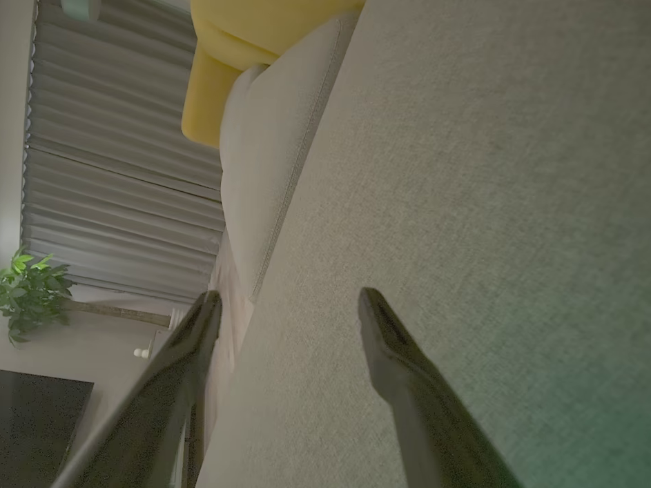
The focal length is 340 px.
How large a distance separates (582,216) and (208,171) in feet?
12.345

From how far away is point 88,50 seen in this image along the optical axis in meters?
2.880

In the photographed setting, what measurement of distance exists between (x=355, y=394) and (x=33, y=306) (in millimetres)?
3663

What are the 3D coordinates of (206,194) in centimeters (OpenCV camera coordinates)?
(-129.0, -53.4, 363.5)

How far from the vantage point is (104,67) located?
2.963 m

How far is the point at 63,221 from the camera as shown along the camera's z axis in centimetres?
329.7

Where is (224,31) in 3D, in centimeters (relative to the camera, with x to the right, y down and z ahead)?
(-40.8, -85.9, 139.7)

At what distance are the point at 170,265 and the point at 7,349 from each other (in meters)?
1.712

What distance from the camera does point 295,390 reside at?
0.242m

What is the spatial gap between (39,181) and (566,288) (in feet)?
13.879

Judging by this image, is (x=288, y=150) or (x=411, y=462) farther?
(x=288, y=150)

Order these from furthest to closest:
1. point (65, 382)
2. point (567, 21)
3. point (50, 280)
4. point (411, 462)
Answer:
point (50, 280) > point (65, 382) > point (567, 21) > point (411, 462)

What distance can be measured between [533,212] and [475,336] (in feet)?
0.163

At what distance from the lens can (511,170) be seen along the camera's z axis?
142 mm

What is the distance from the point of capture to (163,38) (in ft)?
9.950

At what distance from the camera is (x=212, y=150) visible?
3468 millimetres

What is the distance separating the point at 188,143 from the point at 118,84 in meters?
0.781

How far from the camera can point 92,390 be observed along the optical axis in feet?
7.884

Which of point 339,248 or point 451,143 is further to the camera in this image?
point 339,248

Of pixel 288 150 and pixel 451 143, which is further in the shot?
pixel 288 150

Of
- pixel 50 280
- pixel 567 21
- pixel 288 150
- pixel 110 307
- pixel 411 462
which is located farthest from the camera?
pixel 110 307

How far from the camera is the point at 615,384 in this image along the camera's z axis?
97 millimetres

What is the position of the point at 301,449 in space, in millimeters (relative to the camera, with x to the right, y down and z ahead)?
(-16, 137, 216)
